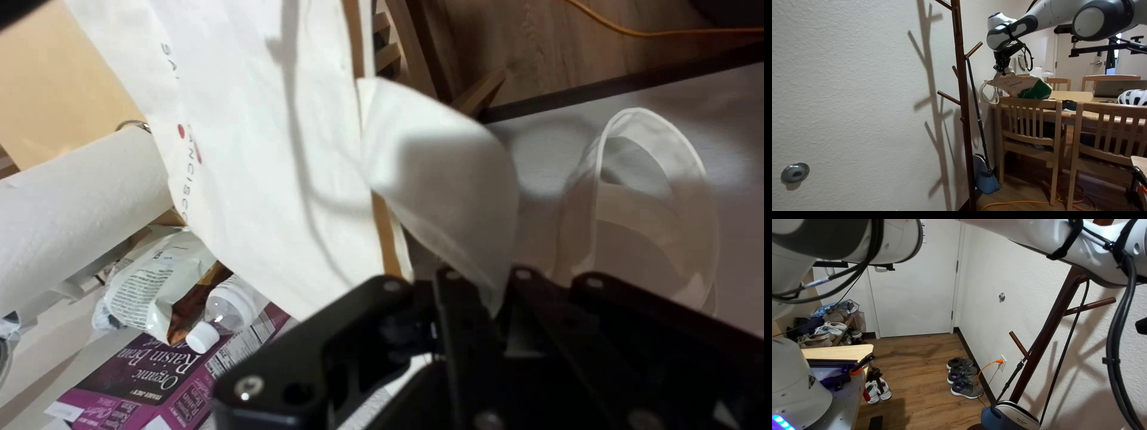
How far does the camera sit from pixel x=33, y=34, in mm?
Answer: 663 mm
Is pixel x=482, y=311 or is pixel x=59, y=200 the farther one from the camera?
Answer: pixel x=59, y=200
how far is pixel x=33, y=34 from pixel x=482, y=311 in real life
I need it in mm.
Answer: 843 mm
Is pixel x=495, y=81 more than 1700 mm from where the picture was taken?
Answer: nope
How far back from the lens is pixel x=231, y=369, in mm?
Answer: 90 mm
What is the depth value of pixel x=468, y=290, in mm?
Answer: 120 mm
is the camera less than 400 mm away from pixel x=15, y=355
Answer: nope
Compute the norm of the vector from pixel x=231, y=369 to pixel x=468, y=290. I need it in mm.
Answer: 63 mm
